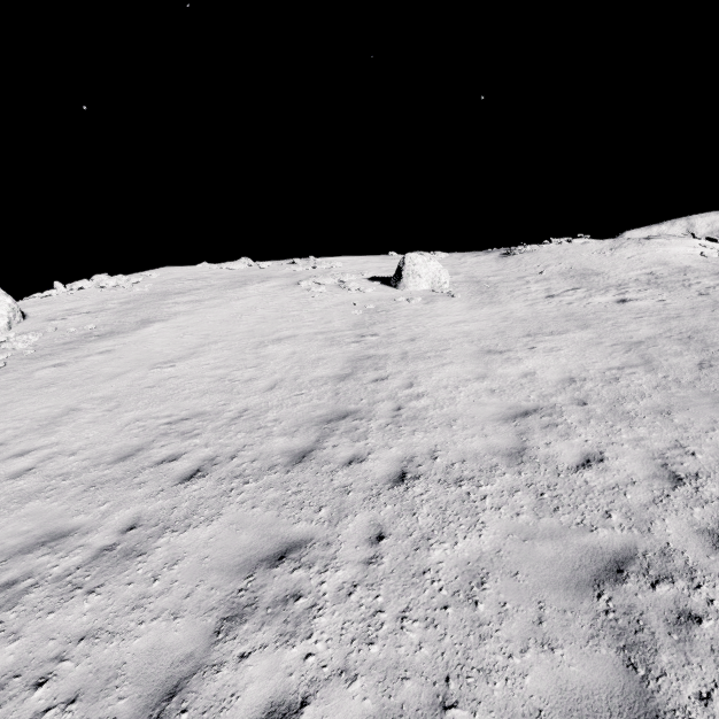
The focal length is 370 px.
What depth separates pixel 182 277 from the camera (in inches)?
1112

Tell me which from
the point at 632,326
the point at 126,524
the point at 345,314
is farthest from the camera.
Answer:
the point at 345,314

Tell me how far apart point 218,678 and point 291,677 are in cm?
74

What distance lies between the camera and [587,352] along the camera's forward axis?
1114 cm

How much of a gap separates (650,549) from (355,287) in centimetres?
1957

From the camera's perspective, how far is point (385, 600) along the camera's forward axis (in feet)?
14.0

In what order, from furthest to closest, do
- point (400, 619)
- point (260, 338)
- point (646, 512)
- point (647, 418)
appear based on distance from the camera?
point (260, 338)
point (647, 418)
point (646, 512)
point (400, 619)

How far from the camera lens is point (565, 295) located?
18.8 meters

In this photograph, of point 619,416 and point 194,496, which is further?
point 619,416

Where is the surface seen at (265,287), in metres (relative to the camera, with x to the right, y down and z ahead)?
(-6.18, -4.72, 24.25)

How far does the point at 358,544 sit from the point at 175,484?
4043 mm

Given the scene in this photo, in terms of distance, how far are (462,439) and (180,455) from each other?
19.8ft

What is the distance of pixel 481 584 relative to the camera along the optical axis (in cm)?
429

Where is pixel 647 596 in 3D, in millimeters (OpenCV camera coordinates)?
(3016, 2490, 3848)

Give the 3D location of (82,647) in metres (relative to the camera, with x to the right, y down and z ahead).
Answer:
(-3.14, 3.26, 4.15)

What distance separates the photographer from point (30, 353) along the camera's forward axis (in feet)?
52.1

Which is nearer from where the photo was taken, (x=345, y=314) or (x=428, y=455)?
(x=428, y=455)

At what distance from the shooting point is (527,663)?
11.2ft

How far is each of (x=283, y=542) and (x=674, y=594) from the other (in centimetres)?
463

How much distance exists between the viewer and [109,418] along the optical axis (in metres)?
10.1

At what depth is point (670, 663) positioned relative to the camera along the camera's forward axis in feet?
10.6

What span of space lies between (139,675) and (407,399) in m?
7.08

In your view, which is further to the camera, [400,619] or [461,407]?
[461,407]
